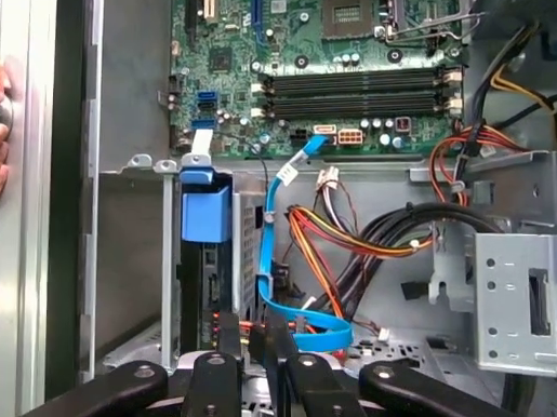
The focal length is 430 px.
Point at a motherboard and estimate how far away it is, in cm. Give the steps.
Location: (320, 23)
Edges: (172, 29), (469, 29)
Size in the image = 469 - 172 = 297 px
Real size ~ 24.9 cm
Depth = focal length * real size / size in the image = 430 * 24.9 / 297 = 36.1 cm
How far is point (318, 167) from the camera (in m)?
0.36
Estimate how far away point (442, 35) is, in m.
0.33
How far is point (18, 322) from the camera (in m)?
0.45
